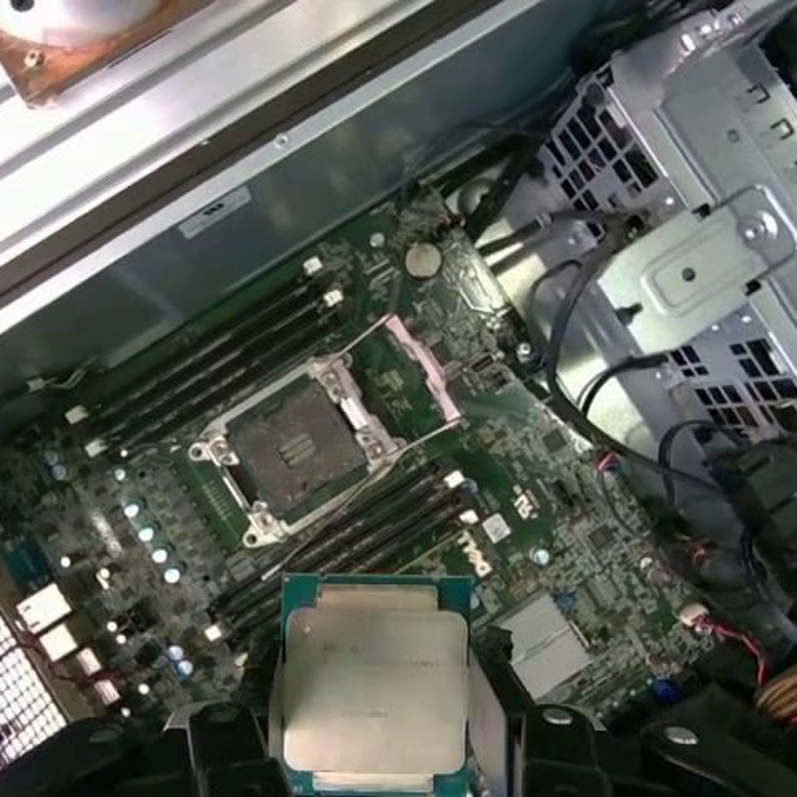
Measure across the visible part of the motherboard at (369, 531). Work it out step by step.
Real size ≈ 29.0 cm
Edges: (89, 697), (558, 420)
Apparent size = √((558 - 89)² + (697 - 420)²) = 545 px
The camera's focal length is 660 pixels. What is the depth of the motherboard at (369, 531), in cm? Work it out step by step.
Distance from the camera = focal length × real size / apparent size = 660 × 29.0 / 545 = 35.1 cm
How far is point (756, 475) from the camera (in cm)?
28.8
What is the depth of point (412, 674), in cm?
15.2
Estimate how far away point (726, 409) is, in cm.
35.1
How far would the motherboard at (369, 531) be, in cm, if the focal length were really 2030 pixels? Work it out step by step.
Distance from the camera = focal length × real size / apparent size = 2030 × 29.0 / 545 = 108.0 cm
